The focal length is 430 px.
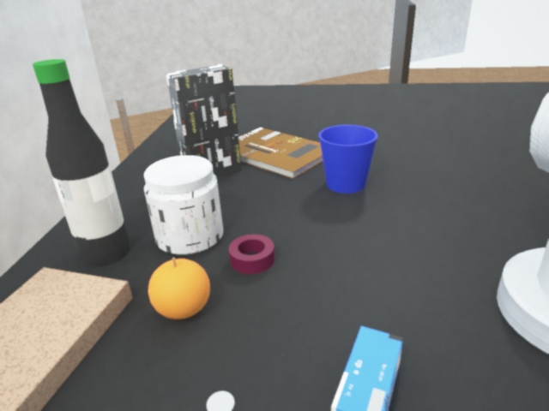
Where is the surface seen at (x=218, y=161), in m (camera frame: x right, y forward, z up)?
(-0.091, 0.697, 0.072)

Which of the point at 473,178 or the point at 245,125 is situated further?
the point at 245,125

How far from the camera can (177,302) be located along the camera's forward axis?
40.1 centimetres

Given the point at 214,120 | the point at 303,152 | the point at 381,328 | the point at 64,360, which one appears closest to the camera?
the point at 64,360

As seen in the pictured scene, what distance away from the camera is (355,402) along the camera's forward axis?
308mm

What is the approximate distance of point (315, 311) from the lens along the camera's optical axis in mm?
432

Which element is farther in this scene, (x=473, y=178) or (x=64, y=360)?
(x=473, y=178)

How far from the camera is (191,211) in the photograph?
1.613 ft

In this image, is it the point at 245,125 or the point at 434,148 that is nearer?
the point at 434,148

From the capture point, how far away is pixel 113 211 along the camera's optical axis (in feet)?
1.63

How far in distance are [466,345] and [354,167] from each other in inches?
11.66

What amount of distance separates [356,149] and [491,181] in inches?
8.97

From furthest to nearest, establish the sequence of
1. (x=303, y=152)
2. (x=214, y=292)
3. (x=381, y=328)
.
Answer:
(x=303, y=152)
(x=214, y=292)
(x=381, y=328)

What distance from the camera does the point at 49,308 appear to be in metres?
0.42

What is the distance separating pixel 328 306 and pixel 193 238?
0.589 ft

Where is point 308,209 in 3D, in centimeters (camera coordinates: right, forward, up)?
(4.8, 60.6, -0.5)

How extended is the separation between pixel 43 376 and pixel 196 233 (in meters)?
0.21

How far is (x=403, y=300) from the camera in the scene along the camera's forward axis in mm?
439

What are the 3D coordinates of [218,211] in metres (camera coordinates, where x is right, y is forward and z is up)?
(-0.069, 0.527, -0.007)

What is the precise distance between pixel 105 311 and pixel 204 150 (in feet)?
1.07

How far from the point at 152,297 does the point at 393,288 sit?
247 millimetres

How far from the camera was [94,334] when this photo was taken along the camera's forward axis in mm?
405

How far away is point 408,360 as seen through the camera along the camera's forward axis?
1.228 feet
